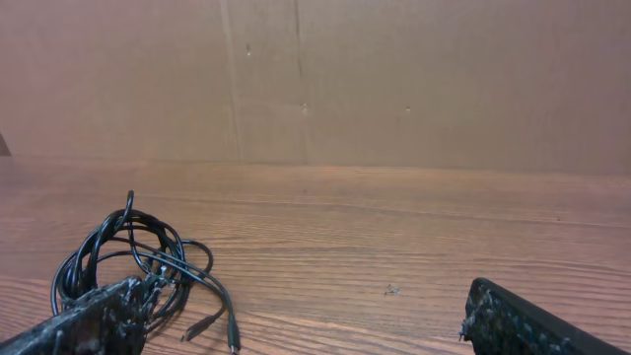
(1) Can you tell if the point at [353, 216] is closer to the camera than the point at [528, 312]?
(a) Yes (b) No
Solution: (b) No
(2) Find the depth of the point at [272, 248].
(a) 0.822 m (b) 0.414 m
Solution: (b) 0.414 m
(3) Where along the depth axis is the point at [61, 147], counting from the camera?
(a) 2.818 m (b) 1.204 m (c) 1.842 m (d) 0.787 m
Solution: (d) 0.787 m
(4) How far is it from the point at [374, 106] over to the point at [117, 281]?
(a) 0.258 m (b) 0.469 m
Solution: (b) 0.469 m
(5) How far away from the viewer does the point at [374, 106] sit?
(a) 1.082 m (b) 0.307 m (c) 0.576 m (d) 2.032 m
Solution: (c) 0.576 m
